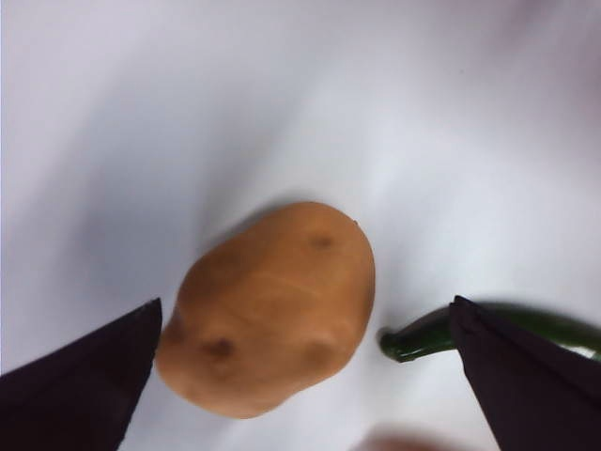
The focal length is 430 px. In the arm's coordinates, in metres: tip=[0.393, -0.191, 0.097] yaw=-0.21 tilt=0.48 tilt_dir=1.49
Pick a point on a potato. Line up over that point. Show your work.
Potato: pixel (268, 308)
Spot straight below the gripper: (309, 309)
Offset right in the picture ≈ -0.015 m
Offset up in the picture ≈ 0.001 m
Picture right, in the arm's axes = (cos(yaw), sin(yaw)) = (cos(-0.21), sin(-0.21)) = (0.978, -0.208)
Picture up, in the arm's axes = (-sin(yaw), cos(yaw)) = (0.208, 0.978)
Move = offset right * picture right + offset up * picture up = -0.015 * (0.978, -0.208) + 0.001 * (0.208, 0.978) = (-0.014, 0.004) m
New position = tip + move = (0.393, -0.191) + (-0.014, 0.004) = (0.379, -0.187) m
Length of the move = sqrt((-0.014)^2 + 0.004^2) = 0.015 m
Lined up before the move (within 0.02 m)? 0.015 < 0.02, so yes
